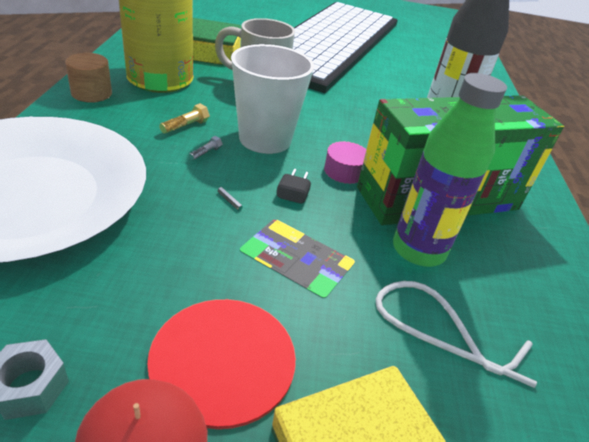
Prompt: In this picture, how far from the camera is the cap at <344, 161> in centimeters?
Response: about 50.3 cm

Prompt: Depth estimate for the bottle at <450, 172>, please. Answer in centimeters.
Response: about 37.0 cm

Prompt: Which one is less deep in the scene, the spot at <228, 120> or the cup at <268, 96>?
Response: the cup at <268, 96>

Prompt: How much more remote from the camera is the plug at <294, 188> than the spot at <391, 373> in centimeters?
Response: about 15.4 cm

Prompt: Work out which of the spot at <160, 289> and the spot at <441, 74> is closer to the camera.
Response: the spot at <160, 289>

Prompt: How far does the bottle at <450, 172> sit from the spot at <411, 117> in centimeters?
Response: about 7.8 cm

